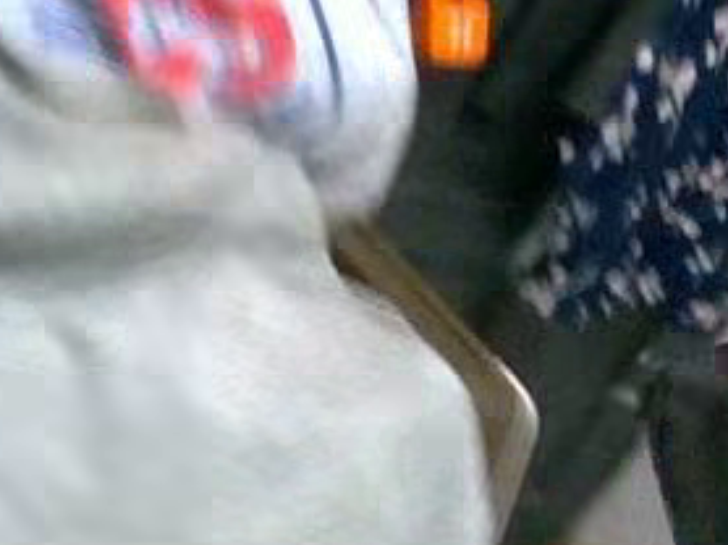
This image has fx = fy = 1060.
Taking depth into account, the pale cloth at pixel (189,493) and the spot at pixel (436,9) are 25.8 inches apart.
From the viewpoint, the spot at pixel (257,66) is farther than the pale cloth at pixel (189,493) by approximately 4.3 inches.
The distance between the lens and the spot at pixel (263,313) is 12.6 inches.
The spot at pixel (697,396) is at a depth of 3.9 inches.
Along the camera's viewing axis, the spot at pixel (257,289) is 12.8 inches out.
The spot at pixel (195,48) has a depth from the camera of 15.0 inches.
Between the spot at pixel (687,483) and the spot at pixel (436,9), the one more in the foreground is the spot at pixel (687,483).
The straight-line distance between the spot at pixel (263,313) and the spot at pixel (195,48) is 4.6 inches.
